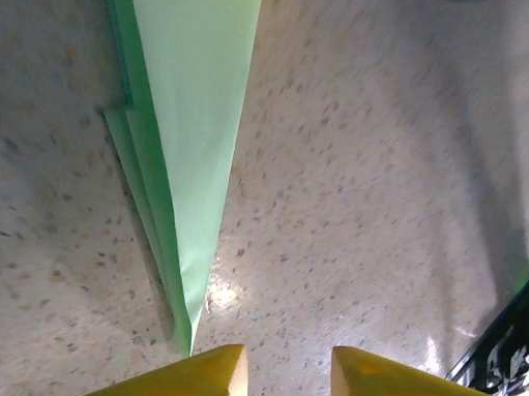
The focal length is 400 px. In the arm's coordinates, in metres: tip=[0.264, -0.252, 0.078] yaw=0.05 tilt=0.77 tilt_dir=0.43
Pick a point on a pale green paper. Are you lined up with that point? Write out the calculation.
Pale green paper: pixel (184, 24)
Going straight down, the gripper lands at: (157, 284)
Offset right in the image ≈ 0.014 m
Offset up in the image ≈ 0.089 m
Image right, in the arm's axes = (cos(yaw), sin(yaw)) = (cos(0.05), sin(0.05)) = (0.999, 0.050)
Image up, in the arm's axes = (-sin(yaw), cos(yaw)) = (-0.050, 0.999)
Move = offset right × image right + offset up × image up = 0.014 × (0.999, 0.050) + 0.089 × (-0.050, 0.999) = (0.010, 0.090) m
Target = tip + move = (0.264, -0.252) + (0.010, 0.090) = (0.274, -0.162) m
Length of the move = √(0.010² + 0.090²) = 0.091 m
Lined up (within 0.02 m)? 0.091 ≥ 0.02, so no
